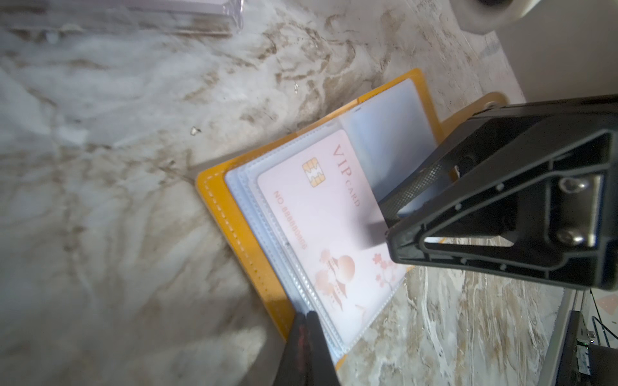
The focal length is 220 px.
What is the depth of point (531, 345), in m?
0.251
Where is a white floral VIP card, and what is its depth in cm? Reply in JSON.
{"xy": [316, 189], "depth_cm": 10.2}
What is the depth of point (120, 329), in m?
0.068
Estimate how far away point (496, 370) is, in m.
0.196
